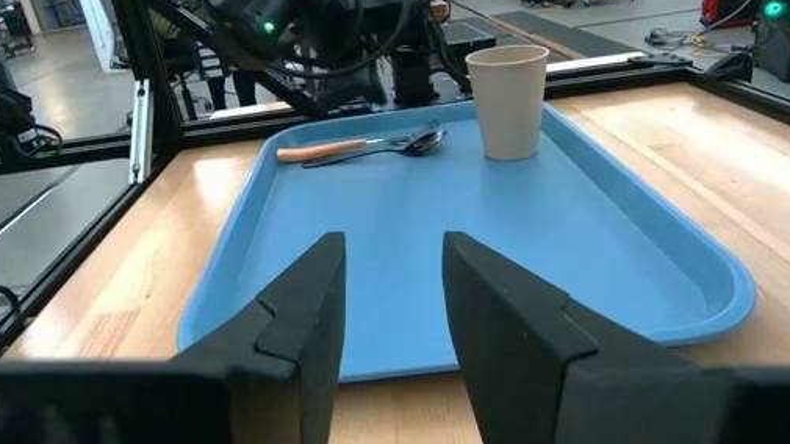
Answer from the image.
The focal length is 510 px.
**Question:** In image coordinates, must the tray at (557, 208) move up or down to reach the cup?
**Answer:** up

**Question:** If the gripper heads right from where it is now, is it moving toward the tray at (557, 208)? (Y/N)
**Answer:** Y

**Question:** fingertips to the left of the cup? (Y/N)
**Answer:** Y

